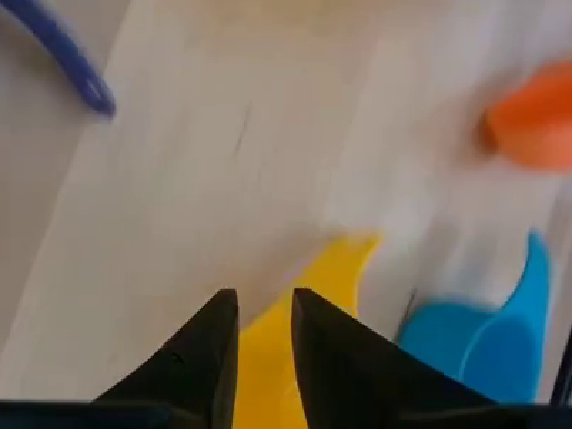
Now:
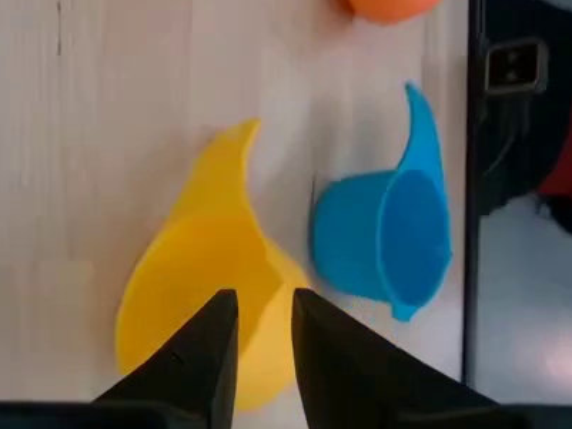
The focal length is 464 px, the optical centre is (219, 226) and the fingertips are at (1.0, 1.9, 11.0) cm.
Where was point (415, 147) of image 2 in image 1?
[523, 294]
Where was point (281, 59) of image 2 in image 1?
[416, 176]
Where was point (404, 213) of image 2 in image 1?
[495, 354]
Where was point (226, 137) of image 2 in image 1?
[348, 239]
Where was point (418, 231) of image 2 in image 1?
[505, 372]
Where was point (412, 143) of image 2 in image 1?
[521, 290]
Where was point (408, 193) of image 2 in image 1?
[504, 337]
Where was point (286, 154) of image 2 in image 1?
[396, 264]
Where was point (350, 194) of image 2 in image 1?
[446, 319]
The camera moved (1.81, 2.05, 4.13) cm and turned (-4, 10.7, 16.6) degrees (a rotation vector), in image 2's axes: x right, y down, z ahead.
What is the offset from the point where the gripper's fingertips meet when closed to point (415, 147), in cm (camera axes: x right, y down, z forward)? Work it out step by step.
Same point in image 1: (523, 294)
Lens distortion: small
Without the rotation = (523, 294) rotated by (4, -10.7, -16.6) degrees = (414, 188)
Parallax in y = 188 − 147 = 41 px
Pixels from centre = 188 − 226 = -38 px
Depth = (focal length × move down − pixels from centre × move ahead) ÷ parallax = (464 × 2.05 − (-38) × 4.13) ÷ 41 = (951.2 − (-156.94)) ÷ 41 = 1108.14 ÷ 41 = 27.0 cm
Right of the camera ≈ 11.6 cm
Down from the camera ≈ -4.6 cm
From the fingertips = (right, down, depth) − fingertips = (11.6, -4.6, 27.0) − (1.0, 1.9, 11.0) = (10.6, -6.5, 16.0) cm
Between the fingers? no
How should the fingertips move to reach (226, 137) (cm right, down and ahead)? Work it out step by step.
Same point in image 1: (348, 239)
Lens distortion: small
Without the rotation = (348, 239) rotated by (4, -10.7, -16.6) degrees = (253, 183)
Parallax in y = 183 − 137 = 46 px
Pixels from centre = 183 − 226 = -43 px
Depth = (focal length × move down − pixels from centre × move ahead) ÷ parallax = (464 × 2.05 − (-43) × 4.13) ÷ 46 = (951.2 − (-177.59)) ÷ 46 = 1128.79 ÷ 46 = 24.5 cm
Right of the camera = (x − centre x) × depth ÷ focal length = (226 − 219) × 24.5 ÷ 464 = 0.4 cm
Down from the camera = (y − centre y) × depth ÷ focal length = (137 − 226) × 24.5 ÷ 464 = -4.7 cm
From the fingertips = (right, down, depth) − fingertips = (0.4, -4.7, 24.5) − (1.0, 1.9, 11.0) = (-0.6, -6.6, 13.5) cm
Between the fingers? no
